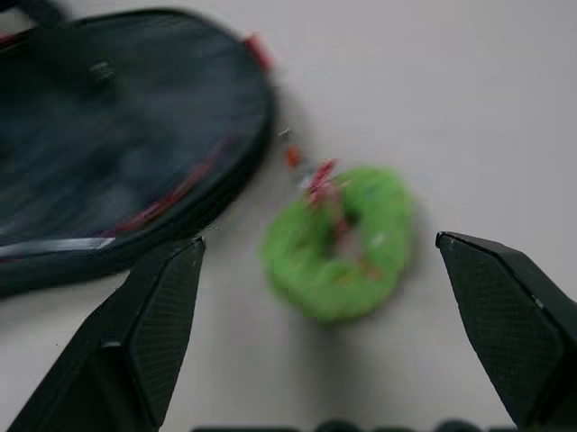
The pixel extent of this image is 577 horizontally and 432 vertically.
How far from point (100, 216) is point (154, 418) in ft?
0.360

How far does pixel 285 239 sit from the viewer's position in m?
0.146

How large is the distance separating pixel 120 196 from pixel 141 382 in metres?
0.114

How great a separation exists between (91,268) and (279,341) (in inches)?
3.29

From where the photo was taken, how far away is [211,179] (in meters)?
0.162

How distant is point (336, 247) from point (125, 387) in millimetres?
106

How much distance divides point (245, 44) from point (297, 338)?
17.1 cm

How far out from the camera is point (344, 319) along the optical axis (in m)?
0.146

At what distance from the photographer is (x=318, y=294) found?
135 millimetres

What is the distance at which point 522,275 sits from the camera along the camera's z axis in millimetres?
70

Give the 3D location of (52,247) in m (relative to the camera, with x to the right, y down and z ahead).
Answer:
(-0.097, 0.013, 0.147)

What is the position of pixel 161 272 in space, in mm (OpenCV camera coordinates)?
(-26, 12, 74)

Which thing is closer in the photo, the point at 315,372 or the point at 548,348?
the point at 548,348

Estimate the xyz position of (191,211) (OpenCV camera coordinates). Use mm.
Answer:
(-41, -2, 156)

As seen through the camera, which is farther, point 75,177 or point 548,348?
point 75,177

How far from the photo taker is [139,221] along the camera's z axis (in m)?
0.150

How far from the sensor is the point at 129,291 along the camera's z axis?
0.069 meters

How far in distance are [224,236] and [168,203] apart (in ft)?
0.095

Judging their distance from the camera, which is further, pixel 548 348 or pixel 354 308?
pixel 354 308

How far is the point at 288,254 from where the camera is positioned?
0.469 ft

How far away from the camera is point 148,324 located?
65 mm
